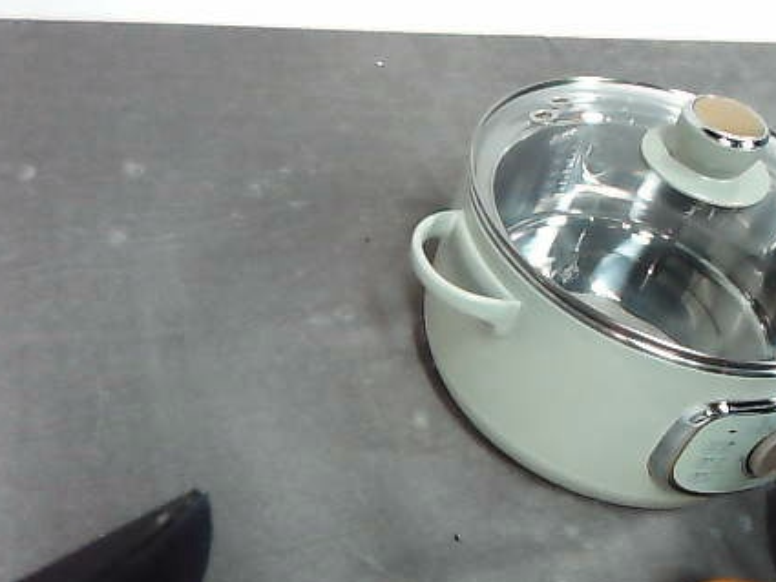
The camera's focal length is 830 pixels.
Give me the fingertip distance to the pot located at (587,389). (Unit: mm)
approximately 269 mm

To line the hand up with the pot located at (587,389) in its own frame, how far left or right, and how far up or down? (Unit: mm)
right 46 mm, down 87 mm

